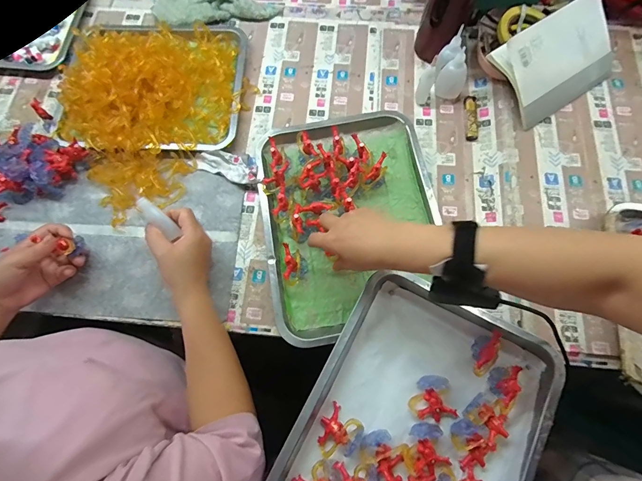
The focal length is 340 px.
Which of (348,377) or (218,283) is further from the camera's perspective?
(218,283)

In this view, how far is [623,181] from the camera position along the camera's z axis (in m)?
0.517

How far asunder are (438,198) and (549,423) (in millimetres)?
322

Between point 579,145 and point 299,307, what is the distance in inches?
19.94

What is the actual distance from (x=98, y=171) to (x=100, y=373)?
32.8 cm

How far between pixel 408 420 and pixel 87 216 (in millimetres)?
562

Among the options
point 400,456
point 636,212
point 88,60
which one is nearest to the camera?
point 400,456

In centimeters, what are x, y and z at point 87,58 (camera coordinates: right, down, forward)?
(-36.3, -28.3, 53.1)

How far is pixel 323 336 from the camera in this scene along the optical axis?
462 millimetres

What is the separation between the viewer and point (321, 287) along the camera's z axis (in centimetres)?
50.5

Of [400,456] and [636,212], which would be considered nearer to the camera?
[400,456]

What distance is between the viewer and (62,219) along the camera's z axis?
1.773 ft

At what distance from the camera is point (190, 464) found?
0.344 m

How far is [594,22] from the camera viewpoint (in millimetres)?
535

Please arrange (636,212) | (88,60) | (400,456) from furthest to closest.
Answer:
(88,60) > (636,212) > (400,456)

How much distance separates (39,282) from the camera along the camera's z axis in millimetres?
481

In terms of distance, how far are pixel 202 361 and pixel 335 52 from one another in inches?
22.35

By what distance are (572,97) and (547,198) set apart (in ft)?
0.608

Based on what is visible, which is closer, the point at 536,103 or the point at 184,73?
the point at 536,103

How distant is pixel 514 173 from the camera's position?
0.525m

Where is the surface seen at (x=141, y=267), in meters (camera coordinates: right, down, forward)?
(-0.273, 0.042, 0.520)

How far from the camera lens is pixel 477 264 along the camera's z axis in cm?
31.2

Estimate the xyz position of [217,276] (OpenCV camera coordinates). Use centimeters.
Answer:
(-15.6, 5.4, 51.3)
